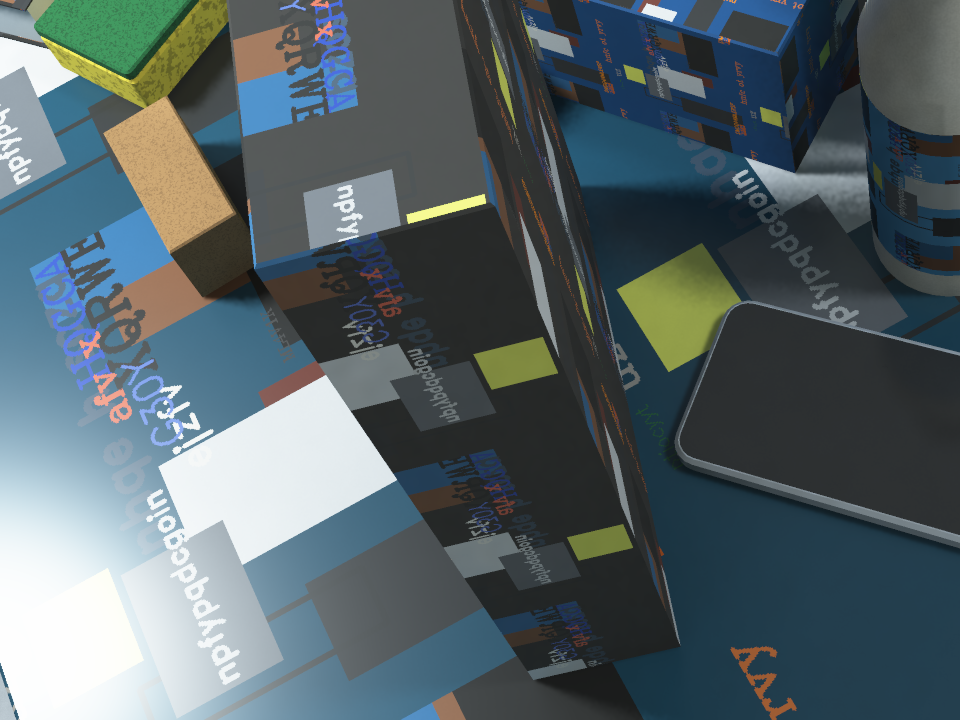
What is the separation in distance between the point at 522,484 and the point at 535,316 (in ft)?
0.282

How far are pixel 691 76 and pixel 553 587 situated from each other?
0.215 meters

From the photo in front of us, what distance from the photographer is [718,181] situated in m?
0.685

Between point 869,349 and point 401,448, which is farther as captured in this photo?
point 869,349

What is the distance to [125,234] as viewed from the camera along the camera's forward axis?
2.430 ft

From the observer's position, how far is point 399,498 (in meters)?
0.655

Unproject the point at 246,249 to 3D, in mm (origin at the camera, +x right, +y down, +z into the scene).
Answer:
(-93, -44, 706)

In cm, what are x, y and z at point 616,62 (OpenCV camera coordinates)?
(5.2, -11.2, 67.3)

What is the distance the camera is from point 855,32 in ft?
2.238

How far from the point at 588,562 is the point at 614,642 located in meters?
0.072

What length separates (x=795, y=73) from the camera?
0.637m

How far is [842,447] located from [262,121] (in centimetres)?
29.9

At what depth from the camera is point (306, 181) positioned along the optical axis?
1.227 ft

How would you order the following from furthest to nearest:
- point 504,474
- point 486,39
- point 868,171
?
point 868,171
point 504,474
point 486,39

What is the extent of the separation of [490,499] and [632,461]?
12.3 cm

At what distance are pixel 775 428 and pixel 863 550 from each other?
5.2 cm

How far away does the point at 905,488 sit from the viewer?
0.603m

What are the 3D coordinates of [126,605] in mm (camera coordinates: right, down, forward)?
(-131, 91, 661)

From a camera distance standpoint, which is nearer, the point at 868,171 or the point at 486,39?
the point at 486,39

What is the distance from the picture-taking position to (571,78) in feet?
2.303

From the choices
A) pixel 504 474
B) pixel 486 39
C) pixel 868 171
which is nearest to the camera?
pixel 486 39

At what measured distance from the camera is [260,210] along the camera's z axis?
0.373 m

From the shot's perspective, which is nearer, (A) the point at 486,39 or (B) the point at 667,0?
(A) the point at 486,39
